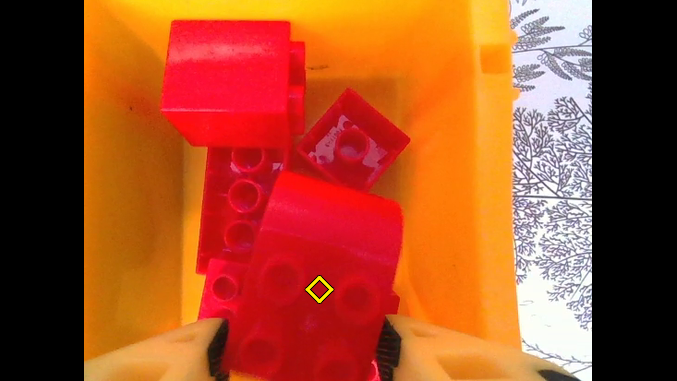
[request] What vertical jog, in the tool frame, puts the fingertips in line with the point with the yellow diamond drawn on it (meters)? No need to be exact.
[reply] Just 0.02 m up.
